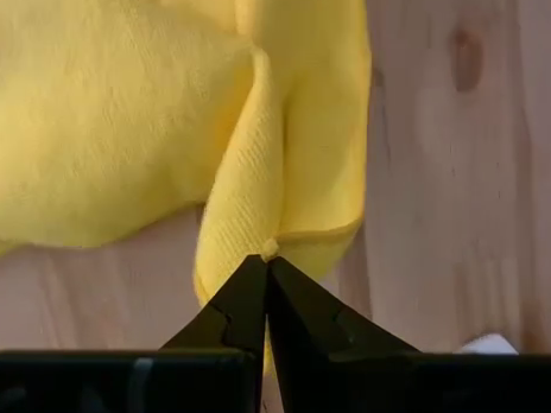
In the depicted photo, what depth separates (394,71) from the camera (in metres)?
0.198

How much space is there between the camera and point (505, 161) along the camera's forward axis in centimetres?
21.7

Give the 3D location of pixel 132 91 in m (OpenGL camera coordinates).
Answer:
(-0.058, 0.046, -0.149)

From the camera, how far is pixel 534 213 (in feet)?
0.740

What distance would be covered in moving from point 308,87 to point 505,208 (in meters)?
0.135

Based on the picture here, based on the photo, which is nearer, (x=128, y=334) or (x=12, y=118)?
(x=12, y=118)

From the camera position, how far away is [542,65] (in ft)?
0.700

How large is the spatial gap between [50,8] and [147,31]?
41 mm

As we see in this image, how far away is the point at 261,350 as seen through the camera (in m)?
0.060

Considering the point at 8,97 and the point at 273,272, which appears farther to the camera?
the point at 8,97

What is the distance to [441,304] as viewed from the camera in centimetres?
22.2

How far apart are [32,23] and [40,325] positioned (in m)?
0.140

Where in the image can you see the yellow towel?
(266,246)

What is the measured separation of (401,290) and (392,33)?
133 millimetres

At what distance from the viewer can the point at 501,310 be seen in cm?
23.1

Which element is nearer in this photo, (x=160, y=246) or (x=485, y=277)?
(x=160, y=246)

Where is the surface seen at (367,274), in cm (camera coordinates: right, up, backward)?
(4.8, -3.7, -21.1)

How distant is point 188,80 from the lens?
0.151 m
